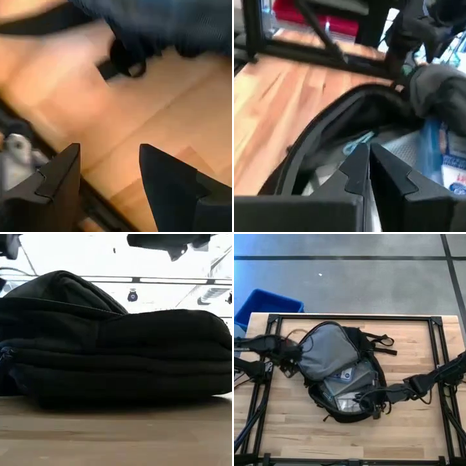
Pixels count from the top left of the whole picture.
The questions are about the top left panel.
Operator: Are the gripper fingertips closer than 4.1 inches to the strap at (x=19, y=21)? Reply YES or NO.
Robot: NO.
